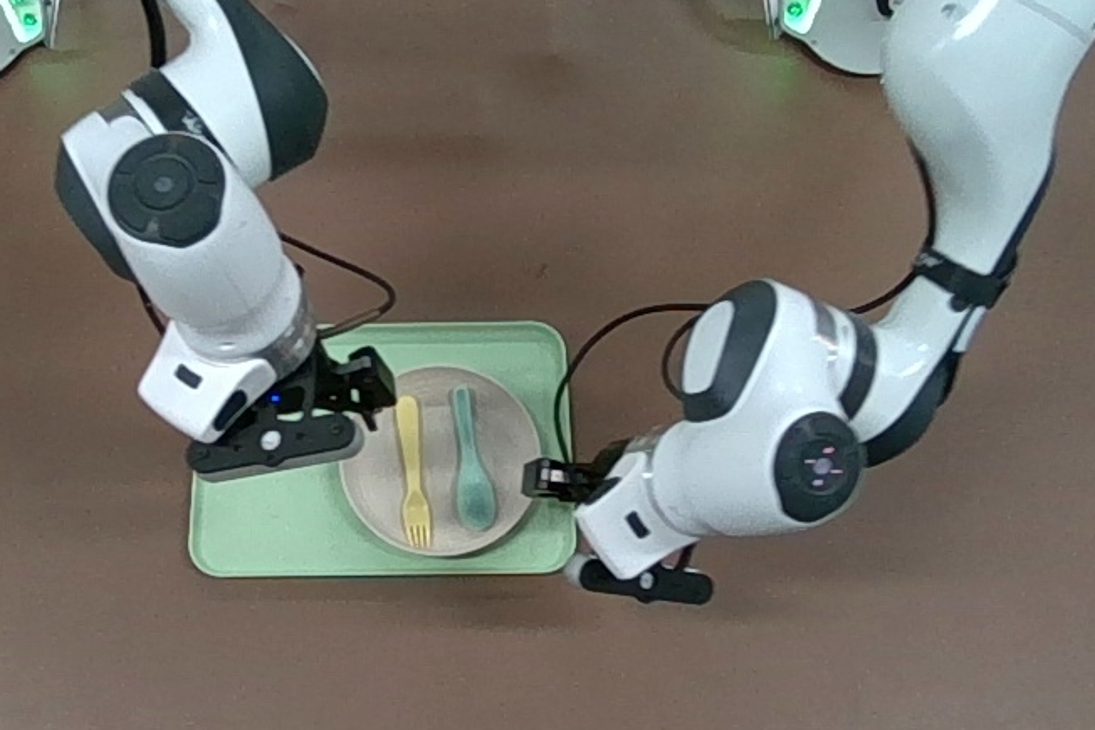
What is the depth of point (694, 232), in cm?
121.9
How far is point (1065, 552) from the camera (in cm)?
108.3
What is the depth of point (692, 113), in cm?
127.7
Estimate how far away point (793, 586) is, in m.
1.07
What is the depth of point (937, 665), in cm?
104.5
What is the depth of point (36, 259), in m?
1.23
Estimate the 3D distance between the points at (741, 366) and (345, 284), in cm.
56.2
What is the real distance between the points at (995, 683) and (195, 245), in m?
0.86
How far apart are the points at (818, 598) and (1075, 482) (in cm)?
29.5
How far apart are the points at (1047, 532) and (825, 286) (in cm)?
32.8
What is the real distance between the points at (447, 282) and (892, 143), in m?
0.53
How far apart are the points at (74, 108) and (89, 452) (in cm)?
42.7
